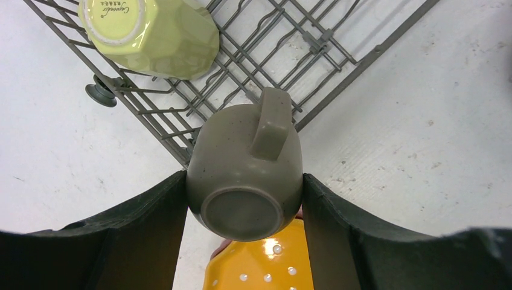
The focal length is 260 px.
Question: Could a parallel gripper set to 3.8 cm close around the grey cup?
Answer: no

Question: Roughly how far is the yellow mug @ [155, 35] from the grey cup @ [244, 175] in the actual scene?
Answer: 13.9 cm

